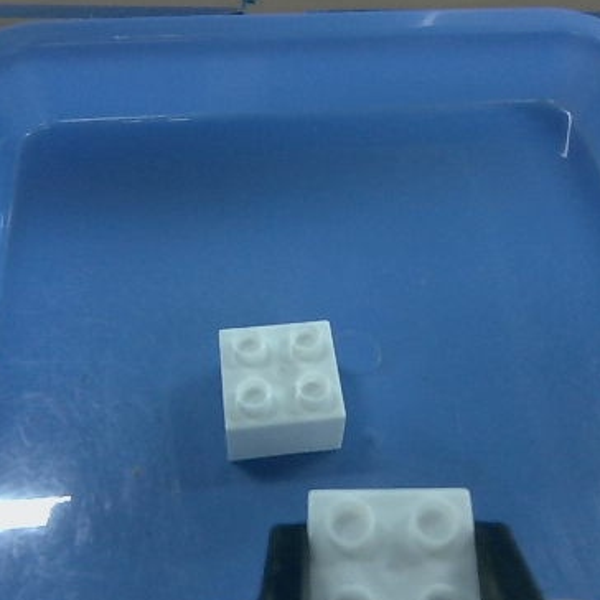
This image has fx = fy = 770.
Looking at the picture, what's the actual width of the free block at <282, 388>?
3.1 cm
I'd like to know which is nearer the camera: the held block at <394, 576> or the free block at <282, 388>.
the held block
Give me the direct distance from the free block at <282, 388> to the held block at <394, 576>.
7.3 cm
